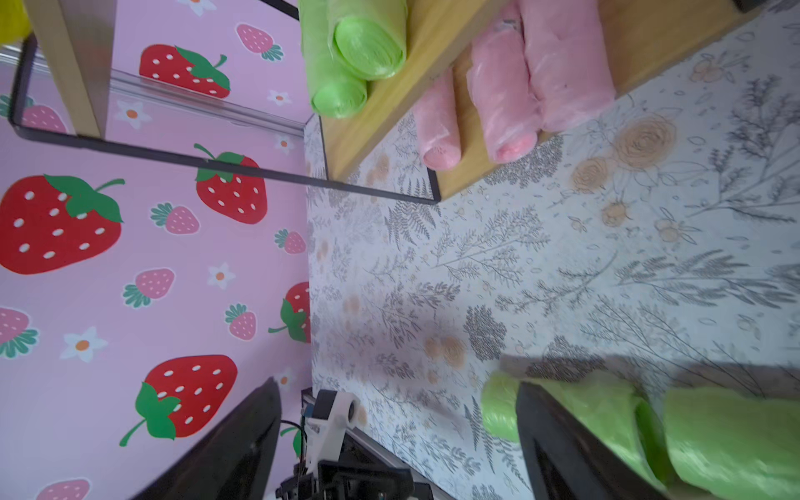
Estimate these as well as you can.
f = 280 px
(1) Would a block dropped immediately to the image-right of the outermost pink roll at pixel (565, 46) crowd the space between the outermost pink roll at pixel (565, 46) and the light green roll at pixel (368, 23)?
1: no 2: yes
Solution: 1
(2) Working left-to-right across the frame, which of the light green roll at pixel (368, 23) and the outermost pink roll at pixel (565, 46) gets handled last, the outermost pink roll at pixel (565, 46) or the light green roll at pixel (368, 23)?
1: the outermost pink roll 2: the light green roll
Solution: 1
